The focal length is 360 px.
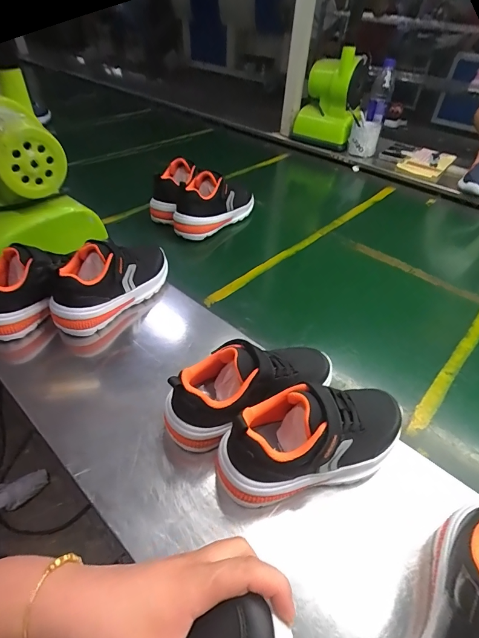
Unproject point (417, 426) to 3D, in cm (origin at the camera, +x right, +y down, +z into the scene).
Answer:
(21.9, 13.3, 43.7)

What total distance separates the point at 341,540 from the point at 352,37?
1.247m

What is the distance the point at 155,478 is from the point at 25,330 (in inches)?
10.48

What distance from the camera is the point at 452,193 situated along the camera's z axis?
3.101 ft

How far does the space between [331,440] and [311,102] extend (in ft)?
3.843

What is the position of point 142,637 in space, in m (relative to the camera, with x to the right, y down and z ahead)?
(-0.050, 0.165, 0.184)

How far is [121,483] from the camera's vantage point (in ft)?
1.164

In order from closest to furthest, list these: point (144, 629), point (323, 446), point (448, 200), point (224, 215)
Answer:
1. point (144, 629)
2. point (323, 446)
3. point (224, 215)
4. point (448, 200)

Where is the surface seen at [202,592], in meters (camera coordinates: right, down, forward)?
(-0.021, 0.156, 0.202)

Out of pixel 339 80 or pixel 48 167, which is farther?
pixel 339 80

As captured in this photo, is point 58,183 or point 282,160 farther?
point 282,160

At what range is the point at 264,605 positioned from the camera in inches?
8.29

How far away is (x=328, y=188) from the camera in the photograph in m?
1.190

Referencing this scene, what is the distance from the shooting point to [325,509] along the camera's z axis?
1.259 feet

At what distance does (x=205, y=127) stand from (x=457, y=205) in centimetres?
75.5

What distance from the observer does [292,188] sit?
3.916 feet

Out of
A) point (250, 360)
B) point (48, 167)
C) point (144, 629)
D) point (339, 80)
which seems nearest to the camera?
point (144, 629)

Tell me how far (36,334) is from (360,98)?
44.27 inches

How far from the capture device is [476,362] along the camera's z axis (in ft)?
1.700

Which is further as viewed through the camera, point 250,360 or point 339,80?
point 339,80

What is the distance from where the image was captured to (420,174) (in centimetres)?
103.2

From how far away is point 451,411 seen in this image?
1.508ft

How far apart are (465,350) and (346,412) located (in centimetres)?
32.2
